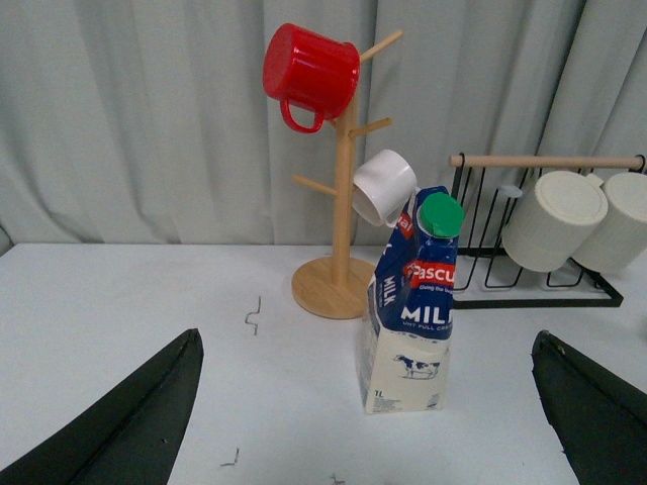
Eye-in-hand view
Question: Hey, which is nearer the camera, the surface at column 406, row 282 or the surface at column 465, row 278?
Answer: The surface at column 406, row 282

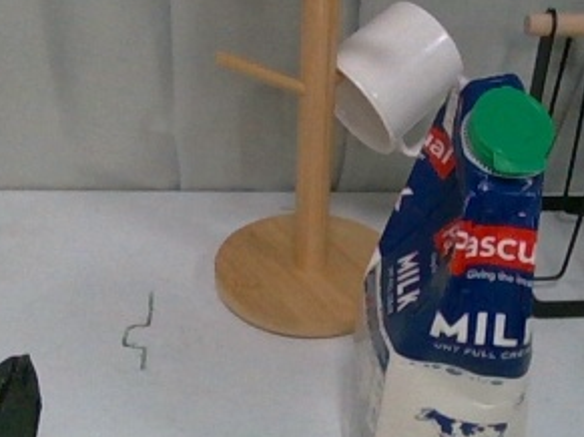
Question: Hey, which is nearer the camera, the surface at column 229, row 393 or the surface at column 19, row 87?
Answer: The surface at column 229, row 393

